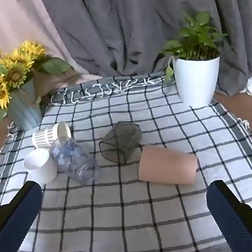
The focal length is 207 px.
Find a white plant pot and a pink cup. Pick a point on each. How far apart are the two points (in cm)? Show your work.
White plant pot: pixel (198, 81), depth: about 52.9 cm
Pink cup: pixel (168, 165), depth: about 36.8 cm
Offset in the image plane: about 22.7 cm
Depth offset = 52.9 - 36.8 = 16.1 cm
Total distance = sqrt(offset in the image plane^2 + depth offset^2) = sqrt(22.7^2 + 16.1^2) = 27.8 cm
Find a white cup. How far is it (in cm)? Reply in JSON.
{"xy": [41, 167], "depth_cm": 41.0}
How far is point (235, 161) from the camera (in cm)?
40.7
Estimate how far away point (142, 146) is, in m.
0.501
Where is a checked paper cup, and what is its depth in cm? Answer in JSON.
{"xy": [51, 135], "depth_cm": 50.6}
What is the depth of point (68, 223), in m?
0.359
